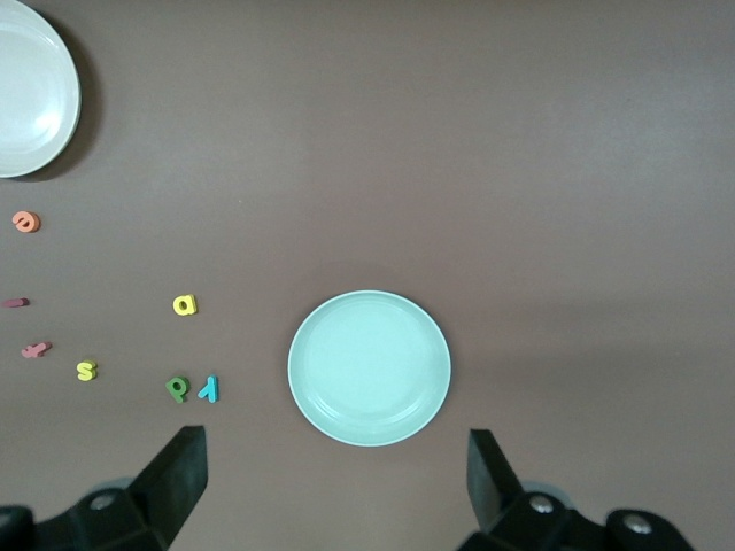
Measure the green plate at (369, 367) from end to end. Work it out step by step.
Actual size ≈ 20.0 cm
Edge pixels: (287, 369), (451, 369)
Size in the image = 451 - 287 = 164 px
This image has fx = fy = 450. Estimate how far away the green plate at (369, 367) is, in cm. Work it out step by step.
Depth = focal length * actual size / size in the image = 450 * 20.0 / 164 = 54.9 cm
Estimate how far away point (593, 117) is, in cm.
51.5
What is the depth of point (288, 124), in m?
0.525
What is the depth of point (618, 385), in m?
0.561
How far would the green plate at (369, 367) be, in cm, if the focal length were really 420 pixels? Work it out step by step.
Depth = focal length * actual size / size in the image = 420 * 20.0 / 164 = 51.2 cm
